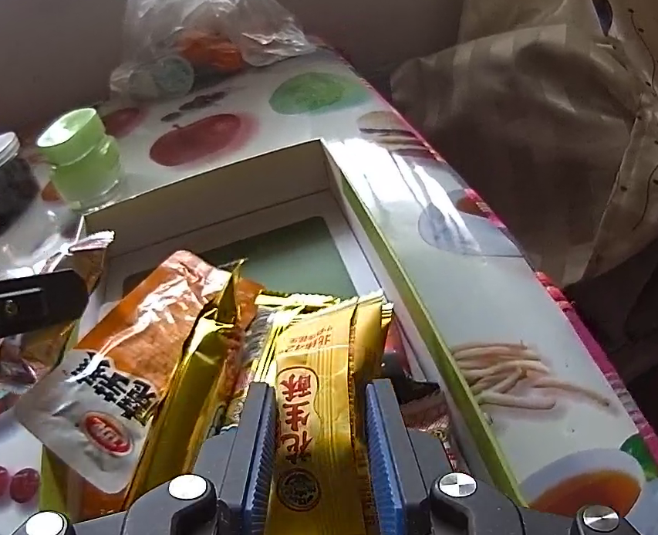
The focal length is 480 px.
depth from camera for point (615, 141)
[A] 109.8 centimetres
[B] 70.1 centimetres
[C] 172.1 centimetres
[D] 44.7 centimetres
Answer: D
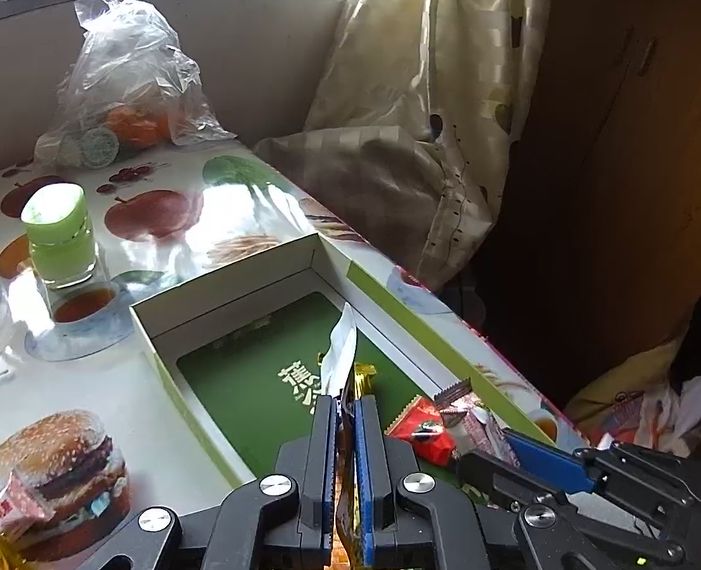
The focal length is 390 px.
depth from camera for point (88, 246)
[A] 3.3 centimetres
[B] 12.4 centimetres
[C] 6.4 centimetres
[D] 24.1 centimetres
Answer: D
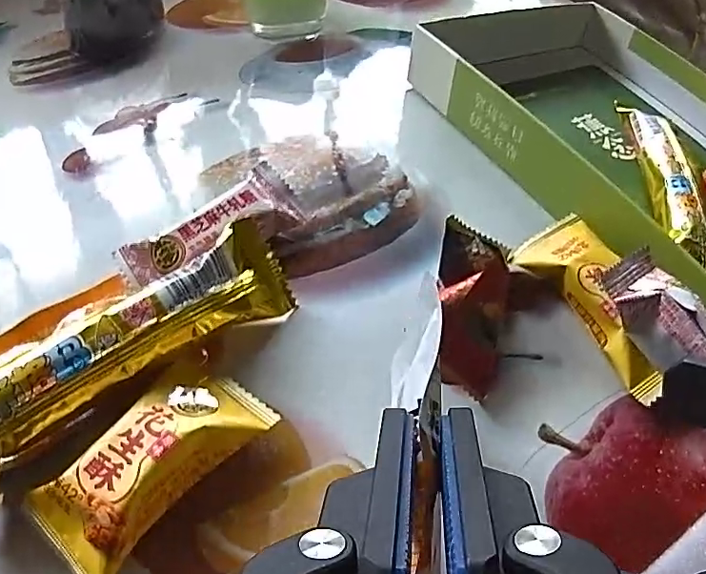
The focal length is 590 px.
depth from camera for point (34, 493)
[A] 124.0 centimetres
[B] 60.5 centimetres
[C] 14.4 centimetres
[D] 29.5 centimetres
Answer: C
